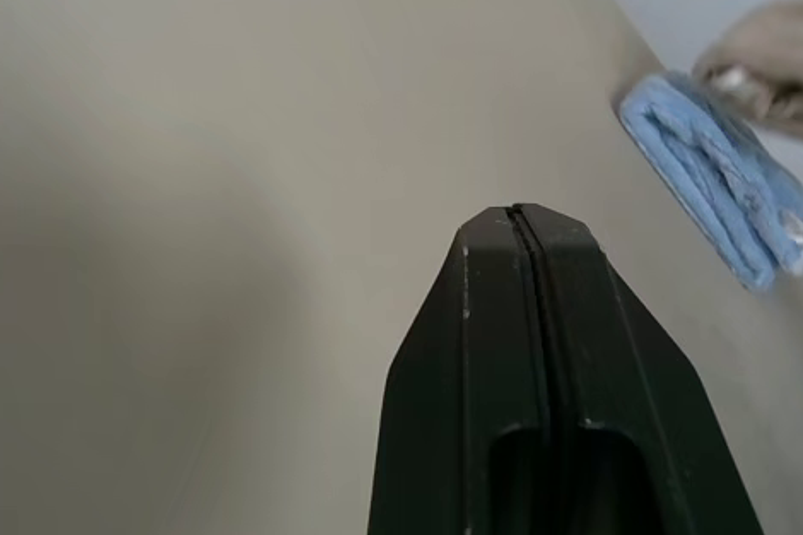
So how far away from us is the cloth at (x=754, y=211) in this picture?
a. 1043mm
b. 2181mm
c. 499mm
c. 499mm
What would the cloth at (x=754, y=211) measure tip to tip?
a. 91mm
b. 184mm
b. 184mm
